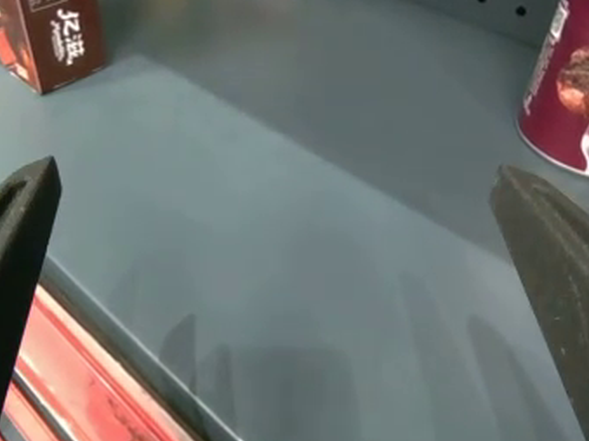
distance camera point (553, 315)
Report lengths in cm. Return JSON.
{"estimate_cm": 10.8}

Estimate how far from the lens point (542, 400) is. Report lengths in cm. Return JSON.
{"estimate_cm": 20.5}

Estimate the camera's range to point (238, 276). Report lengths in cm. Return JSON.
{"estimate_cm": 23.0}

